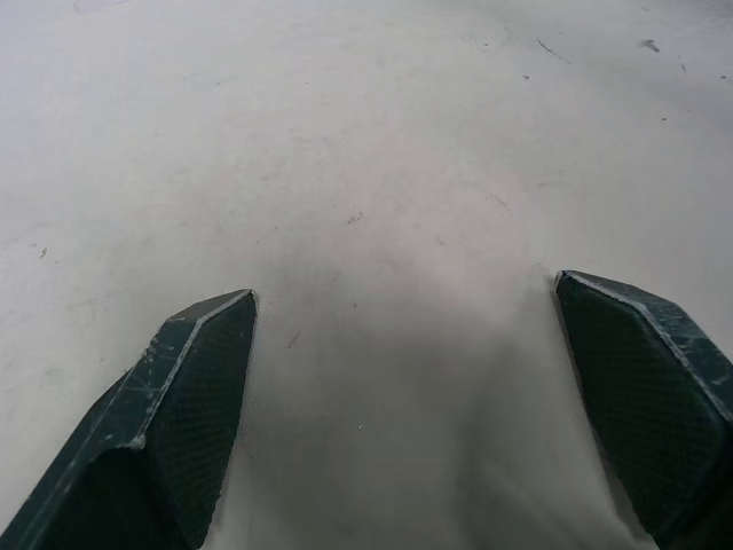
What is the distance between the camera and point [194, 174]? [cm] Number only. 12.9
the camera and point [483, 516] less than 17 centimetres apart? Yes.
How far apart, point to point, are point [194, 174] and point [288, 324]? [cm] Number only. 5.8
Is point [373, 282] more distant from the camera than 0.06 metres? Yes.
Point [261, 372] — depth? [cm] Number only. 9.5
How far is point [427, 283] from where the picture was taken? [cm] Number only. 10.5
